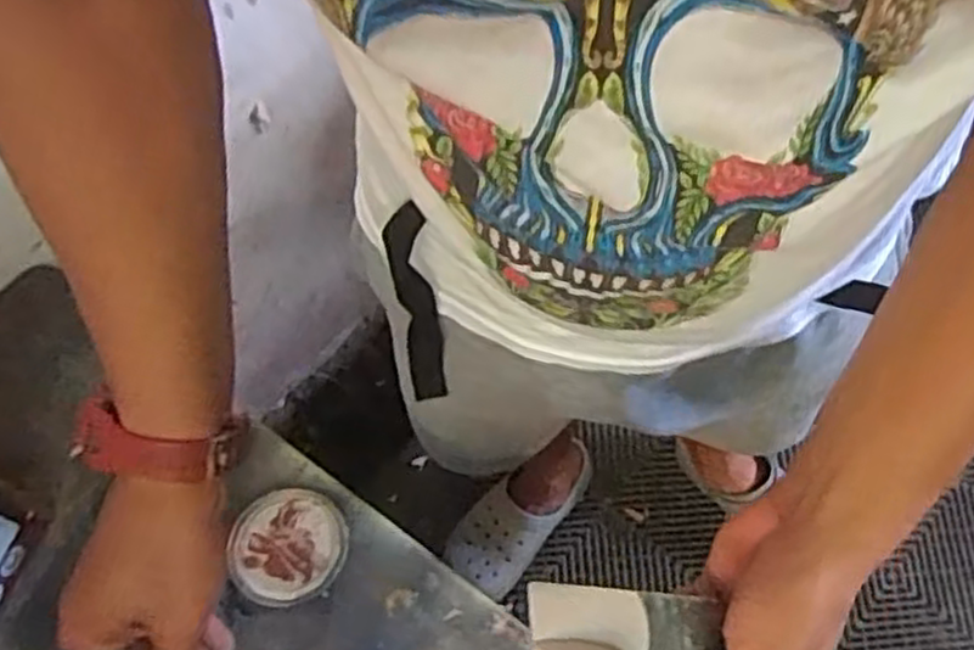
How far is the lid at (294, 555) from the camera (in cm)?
74.6
